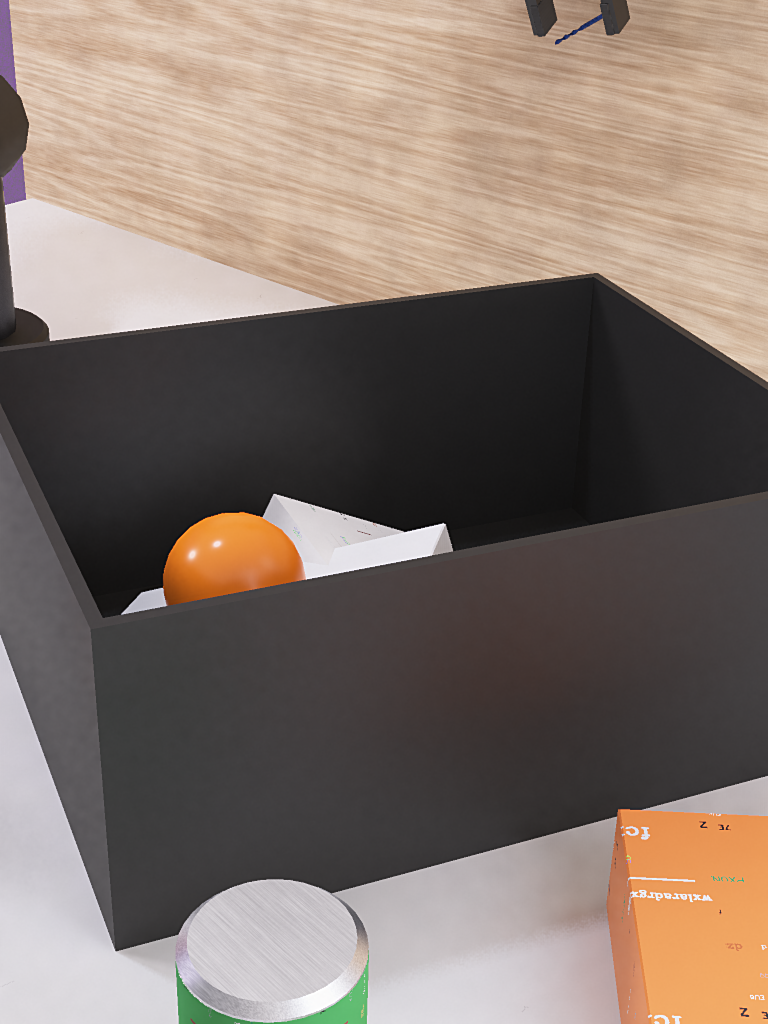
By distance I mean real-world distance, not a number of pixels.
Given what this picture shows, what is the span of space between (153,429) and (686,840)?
0.40 m

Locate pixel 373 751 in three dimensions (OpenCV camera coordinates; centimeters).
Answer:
(-0.5, 10.8, 68.8)

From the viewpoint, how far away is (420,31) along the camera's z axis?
1227mm

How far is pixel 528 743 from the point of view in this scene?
724mm

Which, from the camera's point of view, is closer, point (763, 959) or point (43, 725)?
point (763, 959)

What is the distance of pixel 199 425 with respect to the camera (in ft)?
3.00

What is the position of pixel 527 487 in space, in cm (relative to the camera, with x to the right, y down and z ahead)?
(9.7, -1.6, 103.2)

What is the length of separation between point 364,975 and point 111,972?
195 millimetres

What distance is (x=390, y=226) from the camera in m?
1.32

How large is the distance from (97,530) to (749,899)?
0.45 m

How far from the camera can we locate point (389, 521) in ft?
3.28

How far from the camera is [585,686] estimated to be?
2.368 feet

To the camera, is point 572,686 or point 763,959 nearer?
point 763,959

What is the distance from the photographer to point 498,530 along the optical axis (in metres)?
1.02

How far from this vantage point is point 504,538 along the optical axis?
1015 millimetres

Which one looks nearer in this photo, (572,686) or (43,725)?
(572,686)

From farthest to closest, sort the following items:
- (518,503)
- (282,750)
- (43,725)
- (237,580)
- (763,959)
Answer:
1. (518,503)
2. (43,725)
3. (237,580)
4. (282,750)
5. (763,959)

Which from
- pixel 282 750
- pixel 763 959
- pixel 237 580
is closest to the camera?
pixel 763 959

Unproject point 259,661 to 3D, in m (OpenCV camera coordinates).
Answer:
(-0.052, 0.062, 0.640)

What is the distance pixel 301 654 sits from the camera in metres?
0.65

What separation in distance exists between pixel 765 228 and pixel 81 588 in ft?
2.12

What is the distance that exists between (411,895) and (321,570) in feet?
0.61

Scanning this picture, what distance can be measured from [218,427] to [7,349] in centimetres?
13.6
